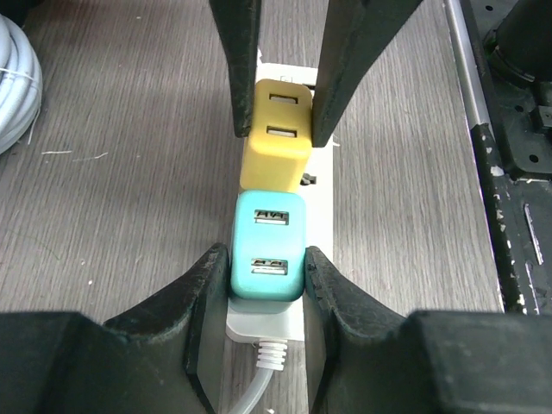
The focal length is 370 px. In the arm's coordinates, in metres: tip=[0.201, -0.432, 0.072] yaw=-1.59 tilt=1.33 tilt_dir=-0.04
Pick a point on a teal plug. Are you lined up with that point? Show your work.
Teal plug: at (268, 243)
Spot straight below the gripper: (263, 254)
Offset right in the picture ≈ 0.000 m
Offset up in the picture ≈ -0.004 m
Picture right, in the arm's axes = (cos(yaw), sin(yaw)) = (cos(-1.59), sin(-1.59)) = (-0.019, -1.000)
Picture up, in the arm's axes = (-sin(yaw), cos(yaw)) = (1.000, -0.019)
Move = offset right × picture right + offset up × picture up = 0.000 × (-0.019, -1.000) + (-0.004) × (1.000, -0.019) = (-0.004, 0.000) m
Goal = tip + move = (0.201, -0.432) + (-0.004, 0.000) = (0.197, -0.432) m
Length of the move = √((-0.004)² + 0.000²) = 0.004 m
Lined up (within 0.02 m)? 0.004 < 0.02, so yes
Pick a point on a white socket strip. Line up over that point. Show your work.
White socket strip: at (250, 327)
Spot straight below the gripper: (263, 254)
Offset right in the picture ≈ -0.005 m
Offset up in the picture ≈ -0.027 m
Picture right, in the arm's axes = (cos(yaw), sin(yaw)) = (cos(-1.59), sin(-1.59)) = (-0.019, -1.000)
Picture up, in the arm's axes = (-sin(yaw), cos(yaw)) = (1.000, -0.019)
Move = offset right × picture right + offset up × picture up = -0.005 × (-0.019, -1.000) + (-0.027) × (1.000, -0.019) = (-0.027, 0.006) m
Goal = tip + move = (0.201, -0.432) + (-0.027, 0.006) = (0.174, -0.426) m
Length of the move = √((-0.027)² + 0.006²) = 0.028 m
Lined up to begin with (within 0.02 m)? 0.028 ≥ 0.02, so no
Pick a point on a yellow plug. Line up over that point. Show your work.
Yellow plug: at (276, 155)
Spot straight below the gripper: (263, 254)
Offset right in the picture ≈ 0.003 m
Offset up in the picture ≈ 0.033 m
Picture right, in the arm's axes = (cos(yaw), sin(yaw)) = (cos(-1.59), sin(-1.59)) = (-0.019, -1.000)
Picture up, in the arm's axes = (-sin(yaw), cos(yaw)) = (1.000, -0.019)
Move = offset right × picture right + offset up × picture up = 0.003 × (-0.019, -1.000) + 0.033 × (1.000, -0.019) = (0.033, -0.004) m
Goal = tip + move = (0.201, -0.432) + (0.033, -0.004) = (0.234, -0.436) m
Length of the move = √(0.033² + (-0.004)²) = 0.033 m
Lined up to begin with (within 0.02 m)? 0.033 ≥ 0.02, so no
